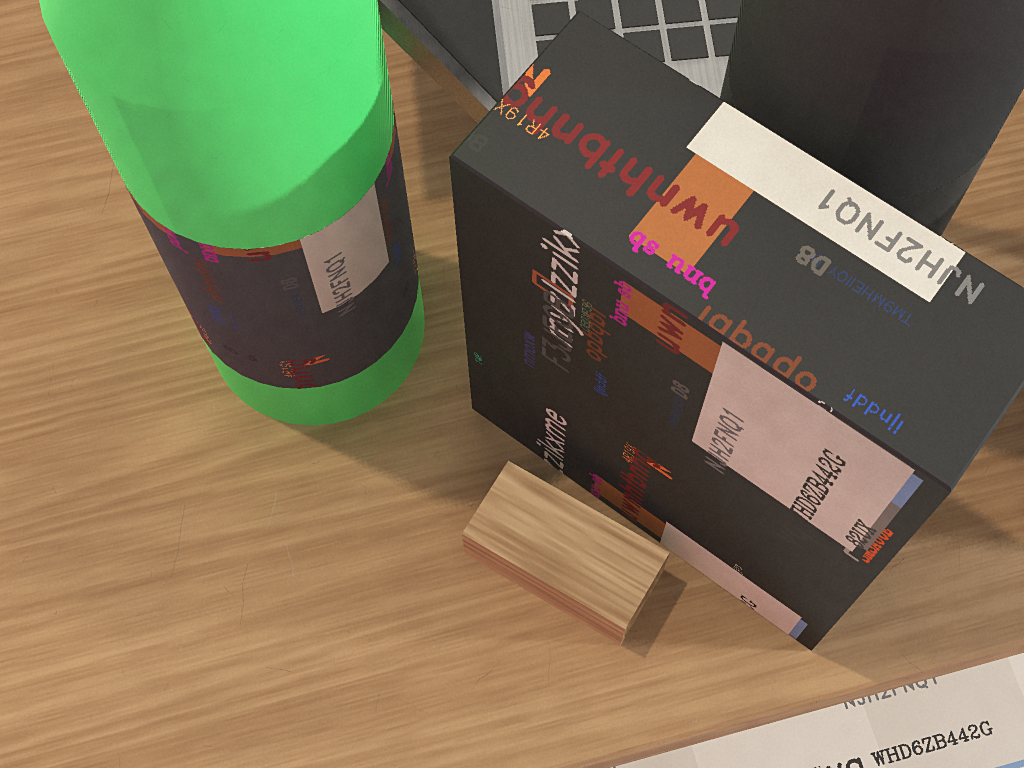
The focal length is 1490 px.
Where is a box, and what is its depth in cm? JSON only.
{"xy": [720, 328], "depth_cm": 39.3}
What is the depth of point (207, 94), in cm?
37.6
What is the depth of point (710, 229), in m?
0.40
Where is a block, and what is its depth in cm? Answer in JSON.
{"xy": [564, 552], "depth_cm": 54.6}
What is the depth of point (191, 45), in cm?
36.7
